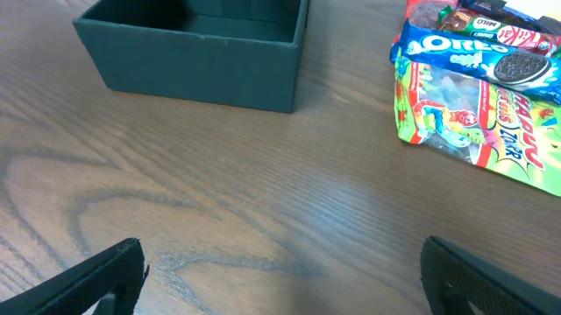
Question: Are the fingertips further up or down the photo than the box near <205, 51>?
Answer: The fingertips are further down in the photo.

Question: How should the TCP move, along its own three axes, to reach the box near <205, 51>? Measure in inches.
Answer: Move the gripper 2.5 in left, 2.0 in up and 7.5 in forward.

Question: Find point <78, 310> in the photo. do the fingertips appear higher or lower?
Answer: In the photo, the fingertips appear higher than point <78, 310>.

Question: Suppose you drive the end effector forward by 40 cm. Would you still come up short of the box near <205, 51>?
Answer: no

